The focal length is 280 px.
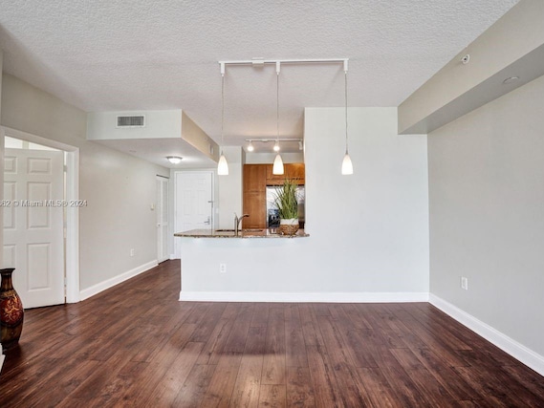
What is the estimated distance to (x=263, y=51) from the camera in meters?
2.33

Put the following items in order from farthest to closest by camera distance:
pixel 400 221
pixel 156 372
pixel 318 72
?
pixel 400 221
pixel 318 72
pixel 156 372

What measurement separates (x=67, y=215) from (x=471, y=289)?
15.7 ft

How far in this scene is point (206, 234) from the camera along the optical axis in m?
3.56

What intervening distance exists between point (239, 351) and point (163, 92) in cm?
279

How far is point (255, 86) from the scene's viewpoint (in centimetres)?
298

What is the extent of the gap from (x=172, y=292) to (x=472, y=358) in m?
3.51

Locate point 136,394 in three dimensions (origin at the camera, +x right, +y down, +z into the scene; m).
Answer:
(-0.89, 1.24, 1.83)

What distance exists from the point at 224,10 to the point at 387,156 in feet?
8.48

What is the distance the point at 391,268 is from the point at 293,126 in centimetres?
255

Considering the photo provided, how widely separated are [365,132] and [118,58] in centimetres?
281

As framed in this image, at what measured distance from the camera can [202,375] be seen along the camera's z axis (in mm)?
2034

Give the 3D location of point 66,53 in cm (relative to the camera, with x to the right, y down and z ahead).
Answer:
(-172, -127, 234)

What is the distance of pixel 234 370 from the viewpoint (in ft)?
6.85

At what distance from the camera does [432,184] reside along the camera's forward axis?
3.44m

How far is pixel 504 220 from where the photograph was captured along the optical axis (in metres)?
2.39

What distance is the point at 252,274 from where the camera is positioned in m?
3.63

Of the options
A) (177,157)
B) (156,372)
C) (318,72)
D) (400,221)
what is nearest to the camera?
(156,372)

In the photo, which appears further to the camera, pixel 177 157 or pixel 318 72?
pixel 177 157

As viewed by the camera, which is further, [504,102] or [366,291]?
[366,291]

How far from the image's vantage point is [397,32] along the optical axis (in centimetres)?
206

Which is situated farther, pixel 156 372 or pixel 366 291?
pixel 366 291

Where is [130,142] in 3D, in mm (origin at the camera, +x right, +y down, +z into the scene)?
(-2013, -872, 3979)
